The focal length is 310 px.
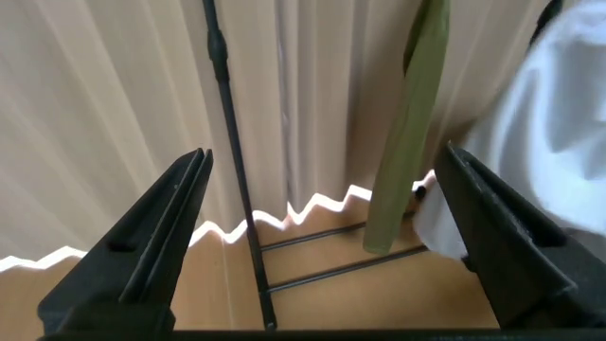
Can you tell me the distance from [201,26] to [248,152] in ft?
1.395

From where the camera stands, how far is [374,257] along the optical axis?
1149 mm

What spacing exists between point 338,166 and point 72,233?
3.182 ft

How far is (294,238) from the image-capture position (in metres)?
1.212

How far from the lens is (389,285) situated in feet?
3.521

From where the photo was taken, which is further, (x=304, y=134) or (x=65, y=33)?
(x=304, y=134)

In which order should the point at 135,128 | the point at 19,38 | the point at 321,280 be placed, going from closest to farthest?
the point at 19,38 < the point at 135,128 < the point at 321,280

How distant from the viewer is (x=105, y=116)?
0.827 meters

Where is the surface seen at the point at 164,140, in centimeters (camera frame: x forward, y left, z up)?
(89.7, 38.9, 8.6)

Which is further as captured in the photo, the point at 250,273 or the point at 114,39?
the point at 250,273

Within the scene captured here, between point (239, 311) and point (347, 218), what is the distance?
0.551 meters

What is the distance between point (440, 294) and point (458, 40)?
0.831m

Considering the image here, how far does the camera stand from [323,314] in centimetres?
101.0

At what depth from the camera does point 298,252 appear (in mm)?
1172

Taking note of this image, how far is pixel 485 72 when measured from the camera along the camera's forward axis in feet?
3.357

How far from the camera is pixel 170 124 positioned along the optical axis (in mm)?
876

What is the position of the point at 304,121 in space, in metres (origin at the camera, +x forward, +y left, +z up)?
(0.972, -0.021, 0.153)

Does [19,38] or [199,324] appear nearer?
[19,38]

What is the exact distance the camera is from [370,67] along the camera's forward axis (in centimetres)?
91.3

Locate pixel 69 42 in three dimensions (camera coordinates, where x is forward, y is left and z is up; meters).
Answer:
(0.678, 0.505, 0.284)

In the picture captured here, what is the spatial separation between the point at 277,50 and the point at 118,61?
14.51 inches

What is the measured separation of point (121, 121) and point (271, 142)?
0.423 meters

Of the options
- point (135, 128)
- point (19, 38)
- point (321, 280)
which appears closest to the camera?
point (19, 38)
